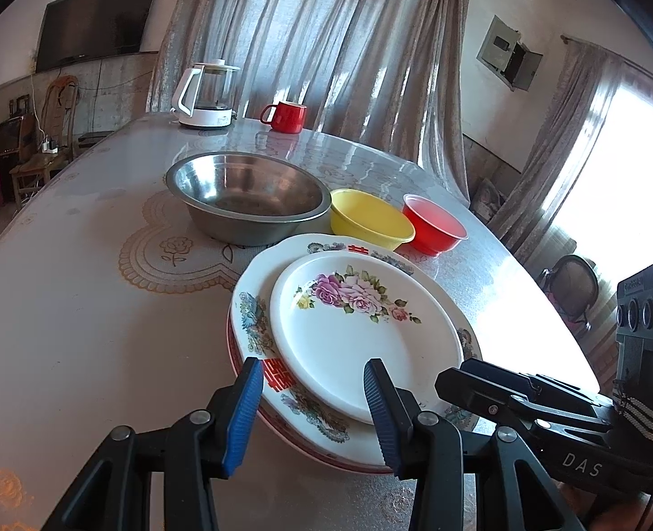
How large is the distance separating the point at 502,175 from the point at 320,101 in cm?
203.8

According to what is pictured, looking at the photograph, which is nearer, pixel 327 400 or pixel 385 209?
pixel 327 400

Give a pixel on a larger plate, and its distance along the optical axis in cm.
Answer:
(252,320), 15.3 cm

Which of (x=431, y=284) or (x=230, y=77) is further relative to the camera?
(x=230, y=77)

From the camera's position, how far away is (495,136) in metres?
2.16

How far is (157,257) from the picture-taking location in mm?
211

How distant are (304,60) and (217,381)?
188.8cm

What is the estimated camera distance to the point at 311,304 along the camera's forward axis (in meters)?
0.20

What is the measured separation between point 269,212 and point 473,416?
0.28 metres

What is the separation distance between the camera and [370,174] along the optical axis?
615 millimetres

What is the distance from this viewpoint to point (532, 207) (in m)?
1.88

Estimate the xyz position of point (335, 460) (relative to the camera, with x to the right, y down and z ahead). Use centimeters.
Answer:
(0.5, 9.0, 10.5)

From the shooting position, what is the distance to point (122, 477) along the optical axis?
38mm

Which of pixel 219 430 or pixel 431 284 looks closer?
pixel 219 430

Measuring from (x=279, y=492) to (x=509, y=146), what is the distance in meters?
3.17

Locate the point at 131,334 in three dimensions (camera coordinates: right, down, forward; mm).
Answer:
(-132, 44, 150)

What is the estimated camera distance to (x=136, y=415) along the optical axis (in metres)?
0.11

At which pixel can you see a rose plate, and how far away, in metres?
[360, 338], 0.198 metres

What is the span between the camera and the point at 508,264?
0.53 meters
